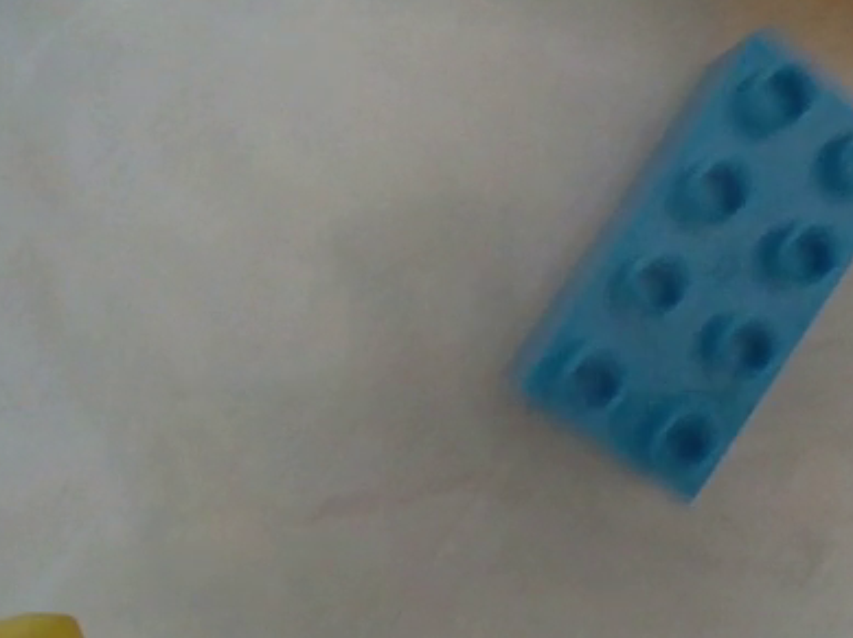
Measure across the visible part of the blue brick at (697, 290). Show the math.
Real size ≈ 6.2 cm
Endpoints: (596, 442), (833, 86)
Size in pixels = sqrt((833 - 596)^2 + (442 - 86)^2) = 428 px
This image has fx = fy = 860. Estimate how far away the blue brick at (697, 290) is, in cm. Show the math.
Depth = focal length * real size / size in pixels = 860 * 6.2 / 428 = 12.5 cm
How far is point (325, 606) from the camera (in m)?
0.142
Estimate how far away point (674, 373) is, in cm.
12.5
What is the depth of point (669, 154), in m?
0.127
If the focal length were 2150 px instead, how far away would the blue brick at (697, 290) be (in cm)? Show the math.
Depth = focal length * real size / size in pixels = 2150 * 6.2 / 428 = 31.1 cm
